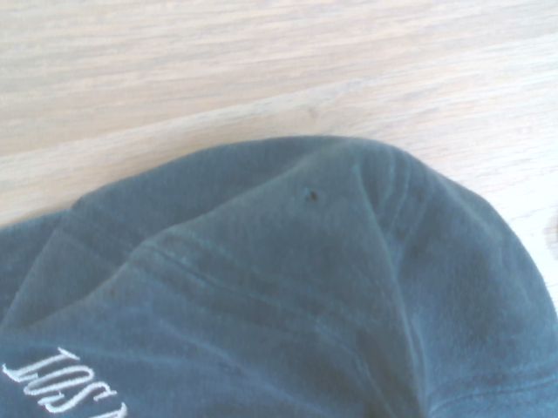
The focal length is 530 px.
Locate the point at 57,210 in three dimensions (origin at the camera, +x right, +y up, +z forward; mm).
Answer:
(-78, -2, 186)

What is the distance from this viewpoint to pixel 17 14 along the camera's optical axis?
0.593ft

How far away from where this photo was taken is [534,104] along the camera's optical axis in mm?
208

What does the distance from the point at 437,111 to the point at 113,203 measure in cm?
12.4

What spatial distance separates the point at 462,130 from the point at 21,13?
0.164 m

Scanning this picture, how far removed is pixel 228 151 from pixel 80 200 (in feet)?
0.175

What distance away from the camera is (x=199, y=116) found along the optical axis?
191 mm

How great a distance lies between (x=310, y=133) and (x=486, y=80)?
0.233 feet

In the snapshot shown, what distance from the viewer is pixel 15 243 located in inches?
7.17

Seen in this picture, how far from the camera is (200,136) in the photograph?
0.630 feet

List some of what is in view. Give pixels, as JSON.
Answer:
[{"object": "navy crown", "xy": [331, 286]}]

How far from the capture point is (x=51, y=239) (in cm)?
18.1

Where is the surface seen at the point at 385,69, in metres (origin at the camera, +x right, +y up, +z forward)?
(0.040, 0.051, 0.199)

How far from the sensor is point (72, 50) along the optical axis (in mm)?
184

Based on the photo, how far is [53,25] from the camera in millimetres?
183
